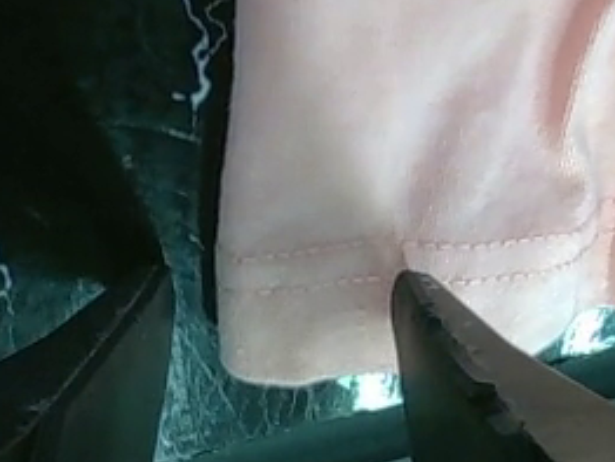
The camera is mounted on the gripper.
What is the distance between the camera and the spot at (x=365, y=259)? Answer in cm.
about 15.3 centimetres

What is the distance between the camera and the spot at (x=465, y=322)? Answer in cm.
about 11.8 centimetres

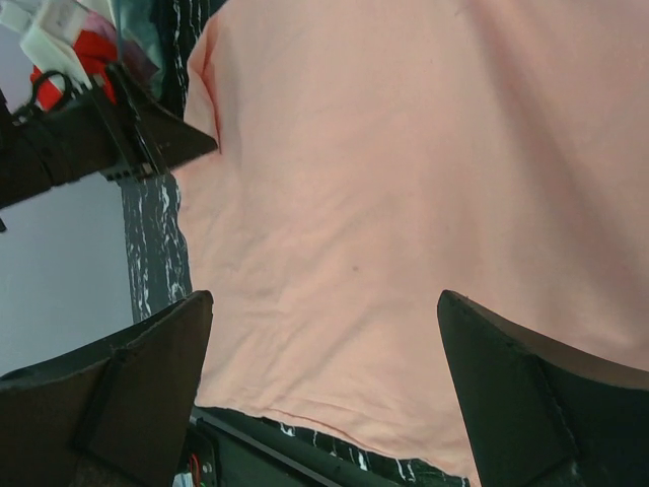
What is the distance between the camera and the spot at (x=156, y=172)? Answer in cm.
about 36.1 centimetres

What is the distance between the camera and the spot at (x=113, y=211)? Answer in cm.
about 80.7 centimetres

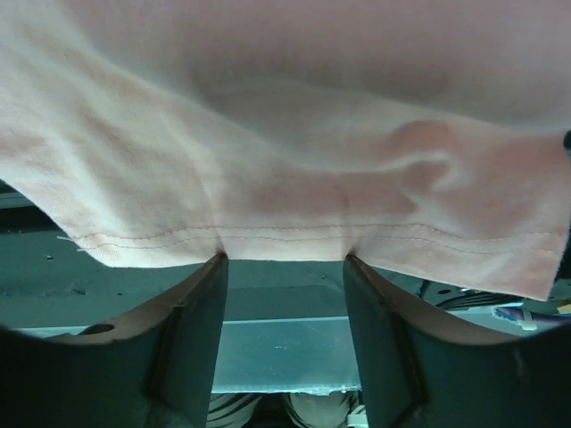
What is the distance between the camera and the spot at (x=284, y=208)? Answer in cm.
about 12.2 centimetres

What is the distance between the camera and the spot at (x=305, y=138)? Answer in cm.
about 9.9 centimetres

